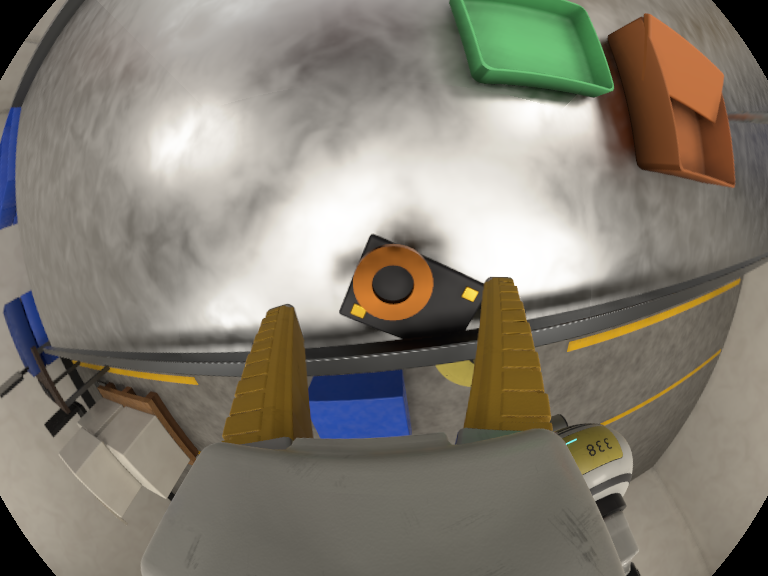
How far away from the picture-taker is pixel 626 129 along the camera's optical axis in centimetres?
16.8

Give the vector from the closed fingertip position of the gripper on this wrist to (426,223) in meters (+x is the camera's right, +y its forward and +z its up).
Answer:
(0.034, 0.056, 0.071)

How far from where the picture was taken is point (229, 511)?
0.098 feet

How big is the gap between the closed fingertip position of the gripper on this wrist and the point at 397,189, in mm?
110

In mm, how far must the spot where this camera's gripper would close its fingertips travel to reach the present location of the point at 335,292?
96

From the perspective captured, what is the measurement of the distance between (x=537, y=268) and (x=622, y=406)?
8.126 ft

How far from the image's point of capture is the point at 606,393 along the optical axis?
53.84 inches

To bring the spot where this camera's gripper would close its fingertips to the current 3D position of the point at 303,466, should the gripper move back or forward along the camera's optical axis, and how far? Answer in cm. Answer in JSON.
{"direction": "back", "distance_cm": 12.6}

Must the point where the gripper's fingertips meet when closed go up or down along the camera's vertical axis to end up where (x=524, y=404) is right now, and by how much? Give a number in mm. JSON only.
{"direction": "down", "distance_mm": 17}

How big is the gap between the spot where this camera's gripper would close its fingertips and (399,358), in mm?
68

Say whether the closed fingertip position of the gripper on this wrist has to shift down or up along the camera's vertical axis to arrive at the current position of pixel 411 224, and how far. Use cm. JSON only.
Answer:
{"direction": "up", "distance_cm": 7.0}

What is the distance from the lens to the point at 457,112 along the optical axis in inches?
7.38

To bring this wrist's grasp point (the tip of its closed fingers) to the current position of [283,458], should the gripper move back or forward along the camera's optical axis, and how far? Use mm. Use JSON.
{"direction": "back", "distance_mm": 124}

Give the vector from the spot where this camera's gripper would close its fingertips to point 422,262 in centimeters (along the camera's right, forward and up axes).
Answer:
(2.8, 4.5, 3.5)

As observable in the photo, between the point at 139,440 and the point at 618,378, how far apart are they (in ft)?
12.146

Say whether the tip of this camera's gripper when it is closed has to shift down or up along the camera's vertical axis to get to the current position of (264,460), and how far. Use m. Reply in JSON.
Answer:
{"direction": "down", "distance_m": 0.022}

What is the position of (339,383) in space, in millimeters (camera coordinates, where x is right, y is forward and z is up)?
(-221, 1236, -474)

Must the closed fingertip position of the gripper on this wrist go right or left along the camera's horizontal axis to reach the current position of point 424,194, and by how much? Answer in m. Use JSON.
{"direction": "right", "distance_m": 0.031}

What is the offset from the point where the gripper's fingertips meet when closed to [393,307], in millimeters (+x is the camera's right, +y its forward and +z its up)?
(5, 62, -3)

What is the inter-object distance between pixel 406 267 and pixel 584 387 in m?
1.888
